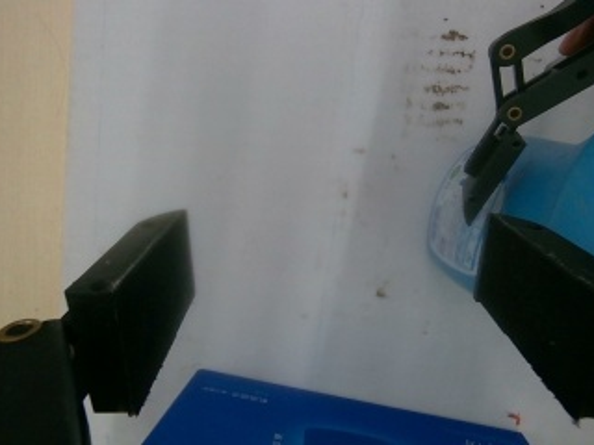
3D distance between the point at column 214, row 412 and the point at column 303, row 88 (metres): 0.22
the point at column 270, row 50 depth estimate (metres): 0.28
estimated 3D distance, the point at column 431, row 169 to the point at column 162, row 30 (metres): 0.21
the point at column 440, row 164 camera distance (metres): 0.27
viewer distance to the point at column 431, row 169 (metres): 0.28
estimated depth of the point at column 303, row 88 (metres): 0.28
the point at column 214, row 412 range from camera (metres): 0.26
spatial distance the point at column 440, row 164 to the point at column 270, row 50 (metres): 0.14
